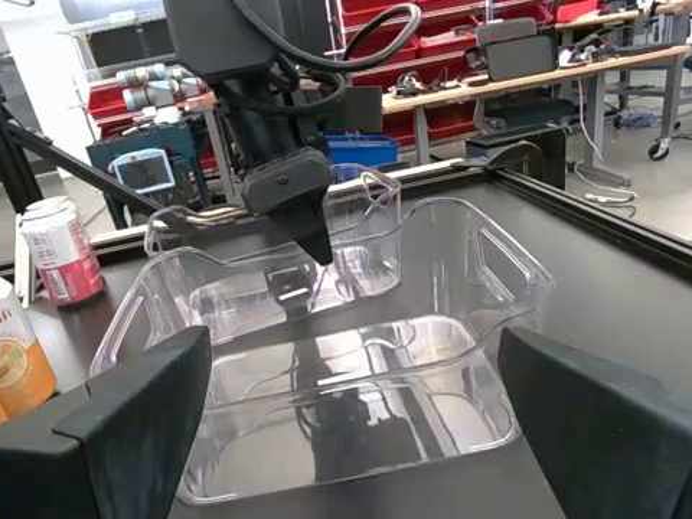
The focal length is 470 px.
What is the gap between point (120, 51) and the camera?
3.412 metres

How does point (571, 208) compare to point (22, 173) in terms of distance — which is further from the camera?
point (22, 173)

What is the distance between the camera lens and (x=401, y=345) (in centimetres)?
40.0

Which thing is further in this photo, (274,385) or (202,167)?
(202,167)

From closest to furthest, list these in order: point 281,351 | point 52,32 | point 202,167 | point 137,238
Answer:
point 281,351, point 137,238, point 202,167, point 52,32

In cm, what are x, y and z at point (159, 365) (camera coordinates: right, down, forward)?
(-3.3, 1.8, 7.9)

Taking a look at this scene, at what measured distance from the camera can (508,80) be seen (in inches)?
109.08

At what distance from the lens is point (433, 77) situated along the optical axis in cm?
330.3

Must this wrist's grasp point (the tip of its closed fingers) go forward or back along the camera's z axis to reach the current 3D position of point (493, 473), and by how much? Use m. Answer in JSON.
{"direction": "forward", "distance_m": 0.162}

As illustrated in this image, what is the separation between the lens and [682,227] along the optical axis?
92.74 inches

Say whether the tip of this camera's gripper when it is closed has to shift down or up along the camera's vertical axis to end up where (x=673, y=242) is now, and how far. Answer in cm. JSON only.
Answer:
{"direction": "up", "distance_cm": 3.5}

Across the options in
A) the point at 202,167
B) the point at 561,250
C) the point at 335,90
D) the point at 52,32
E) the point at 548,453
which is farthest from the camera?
the point at 52,32

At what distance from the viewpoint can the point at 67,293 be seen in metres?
0.573

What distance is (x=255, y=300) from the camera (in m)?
0.475

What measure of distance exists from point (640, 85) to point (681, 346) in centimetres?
432.7

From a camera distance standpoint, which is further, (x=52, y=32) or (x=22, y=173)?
(x=52, y=32)

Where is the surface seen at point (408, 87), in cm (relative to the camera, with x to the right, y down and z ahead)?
(37.3, -104.3, 287.2)

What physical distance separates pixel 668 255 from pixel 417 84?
262.6cm

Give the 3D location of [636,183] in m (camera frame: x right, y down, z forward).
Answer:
(1.778, -0.465, 2.997)

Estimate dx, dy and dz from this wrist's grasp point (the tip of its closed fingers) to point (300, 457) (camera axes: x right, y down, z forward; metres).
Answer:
(-0.033, 0.110, 0.193)

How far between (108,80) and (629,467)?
3527mm

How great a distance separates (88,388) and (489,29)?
3.122m

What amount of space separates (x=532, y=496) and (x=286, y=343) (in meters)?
0.238

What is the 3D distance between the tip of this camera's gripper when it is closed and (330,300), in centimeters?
38.3

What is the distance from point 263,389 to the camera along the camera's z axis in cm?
37.3

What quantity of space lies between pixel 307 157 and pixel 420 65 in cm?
329.7

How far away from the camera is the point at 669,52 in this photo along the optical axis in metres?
2.573
